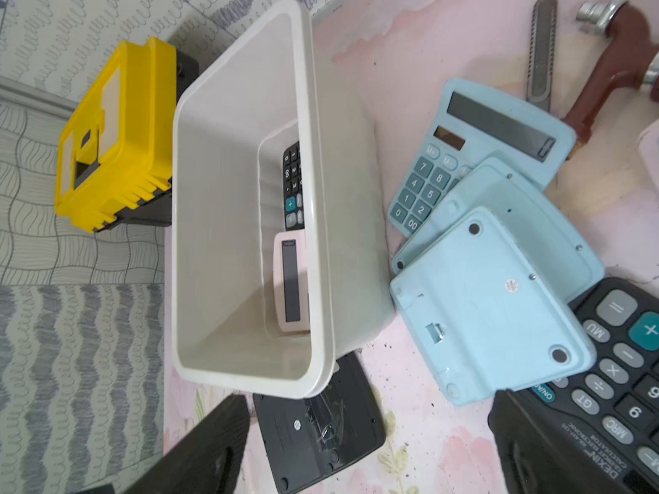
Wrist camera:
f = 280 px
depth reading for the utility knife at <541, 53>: 24 cm
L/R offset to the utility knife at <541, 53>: right: 15 cm
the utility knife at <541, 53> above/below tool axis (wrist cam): up: 12 cm
